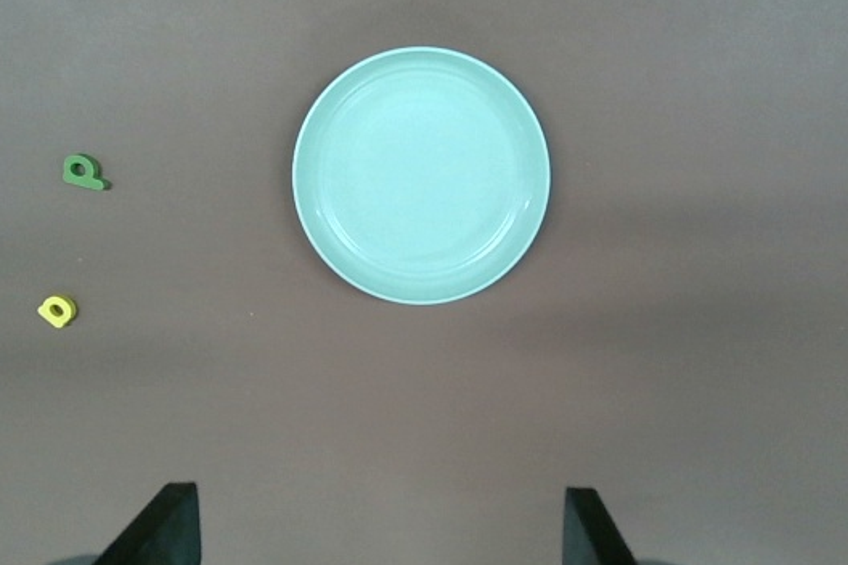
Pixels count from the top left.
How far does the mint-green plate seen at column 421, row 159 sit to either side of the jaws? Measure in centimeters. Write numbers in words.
one centimetre to the right
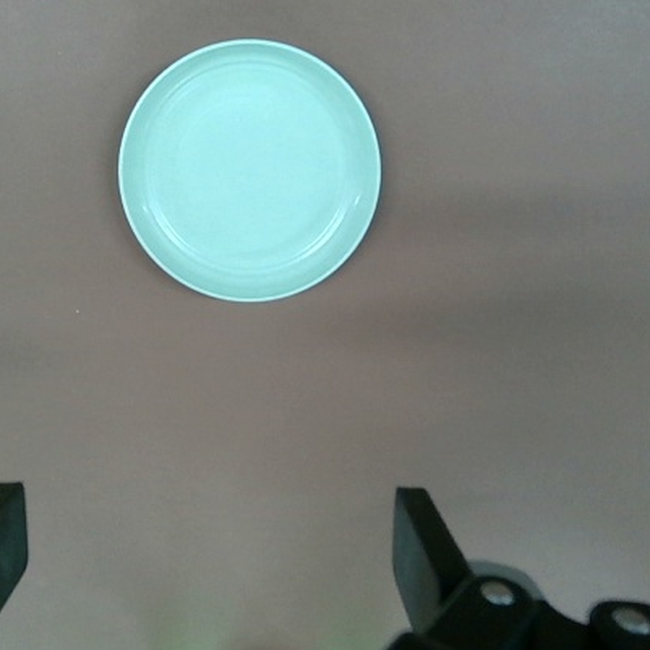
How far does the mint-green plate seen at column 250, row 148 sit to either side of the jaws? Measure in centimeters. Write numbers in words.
one centimetre to the right
